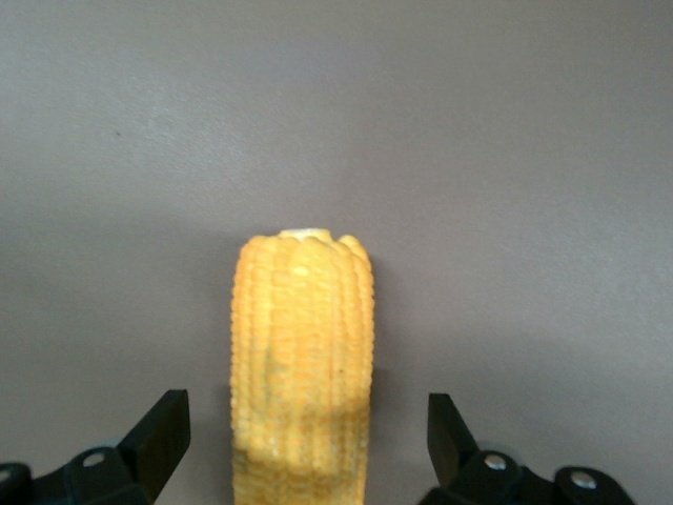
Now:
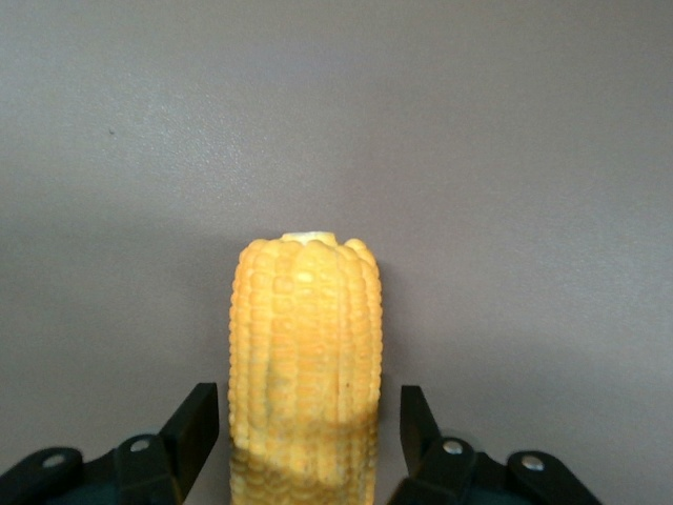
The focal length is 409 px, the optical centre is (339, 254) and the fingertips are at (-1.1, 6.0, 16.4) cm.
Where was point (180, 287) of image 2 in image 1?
[184, 281]
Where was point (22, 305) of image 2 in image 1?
[35, 298]
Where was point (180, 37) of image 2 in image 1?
[182, 42]
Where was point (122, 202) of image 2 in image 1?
[129, 200]
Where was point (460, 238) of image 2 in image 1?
[449, 234]
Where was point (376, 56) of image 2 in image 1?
[370, 59]
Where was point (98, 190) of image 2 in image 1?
[106, 189]
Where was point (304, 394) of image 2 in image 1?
[301, 379]
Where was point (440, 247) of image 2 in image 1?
[430, 243]
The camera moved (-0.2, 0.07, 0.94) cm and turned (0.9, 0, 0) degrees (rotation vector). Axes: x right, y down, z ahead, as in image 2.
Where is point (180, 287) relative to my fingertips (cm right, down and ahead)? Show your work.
Match in image 1: (184, 281)
Lens distortion: small
With the camera's turn undone = (184, 281) rotated by (-0.9, 0, 0) degrees = (184, 287)
Disparity in x = 184 - 180 = 4 px, too small to triangulate
Depth ~ 16.7 cm
Right of the camera = (x - centre x) * depth / focal length = (180 - 339) * 16.7 / 409 = -6.5 cm
Down from the camera = (y - centre y) * depth / focal length = (287 - 254) * 16.7 / 409 = 1.3 cm
From the fingertips = (right, down, depth) - fingertips = (-6.5, 1.3, 16.7) - (-1.1, 6.0, 16.4) = (-5.4, -4.7, 0.3) cm
If I closed now, would that point be between the fingertips? no
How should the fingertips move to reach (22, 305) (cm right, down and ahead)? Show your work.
Match in image 1: (35, 298)
Lens distortion: small
With the camera's turn undone = (35, 298) rotated by (-0.9, 0, 0) degrees = (34, 305)
Disparity in x = 34 - 22 = 12 px
Pixels from centre = 34 - 339 = -305 px
Depth = (focal length * move right - pixels from centre * move ahead) / disparity = (409 * (-0.2) - (-305) * 0.94) / 12 = (-81.8 - (-286.7)) / 12 = 204.9 / 12 = 17.1 cm
Right of the camera ~ -13.4 cm
Down from the camera ~ 2.2 cm
From the fingertips = (right, down, depth) - fingertips = (-13.4, 2.2, 17.1) - (-1.1, 6.0, 16.4) = (-12.3, -3.8, 0.7) cm
If I closed now, would that point be between the fingertips? no
